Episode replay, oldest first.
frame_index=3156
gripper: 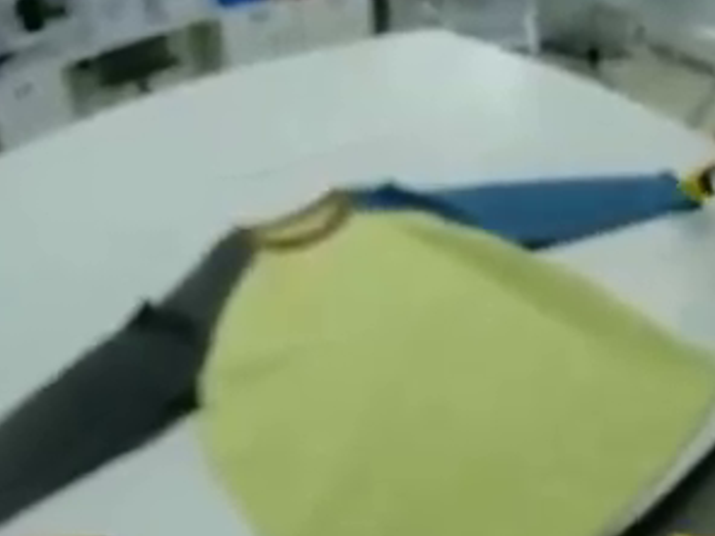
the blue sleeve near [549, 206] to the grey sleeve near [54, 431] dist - 54.5 cm.
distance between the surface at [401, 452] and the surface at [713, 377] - 26.5 cm.
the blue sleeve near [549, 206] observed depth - 55.2 cm.
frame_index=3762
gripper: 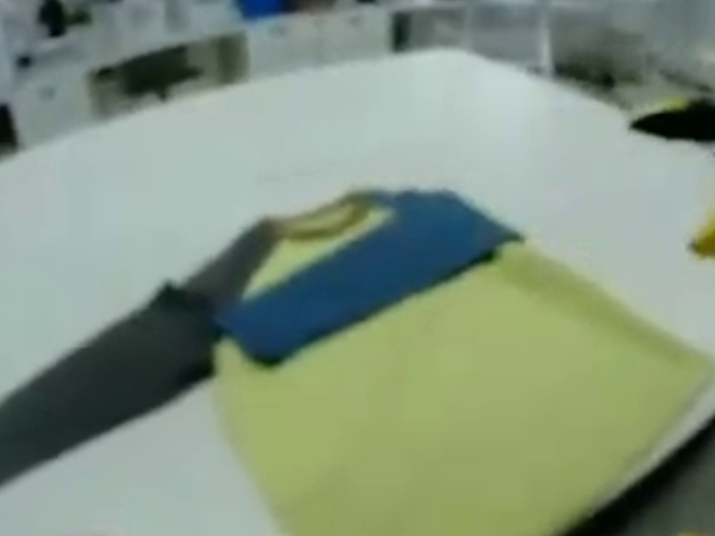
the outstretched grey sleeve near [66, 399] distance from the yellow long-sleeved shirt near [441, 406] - 31.5 cm.
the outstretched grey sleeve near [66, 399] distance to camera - 38.3 cm.
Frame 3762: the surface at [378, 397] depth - 36.9 cm.
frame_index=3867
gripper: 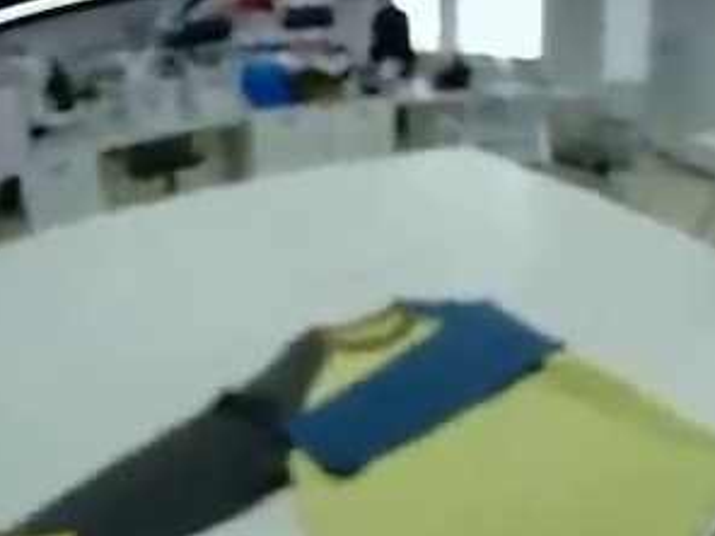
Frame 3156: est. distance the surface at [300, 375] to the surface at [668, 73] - 430.1 cm.
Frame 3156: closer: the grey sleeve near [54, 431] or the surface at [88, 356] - The grey sleeve near [54, 431].
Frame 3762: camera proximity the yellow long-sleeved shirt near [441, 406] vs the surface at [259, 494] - The surface at [259, 494].
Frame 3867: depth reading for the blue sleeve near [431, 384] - 49.9 cm.
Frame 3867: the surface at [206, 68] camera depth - 240.8 cm.
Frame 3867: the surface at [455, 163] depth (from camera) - 132.7 cm.
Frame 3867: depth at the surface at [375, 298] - 68.0 cm.
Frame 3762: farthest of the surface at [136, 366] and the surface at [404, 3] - The surface at [404, 3].
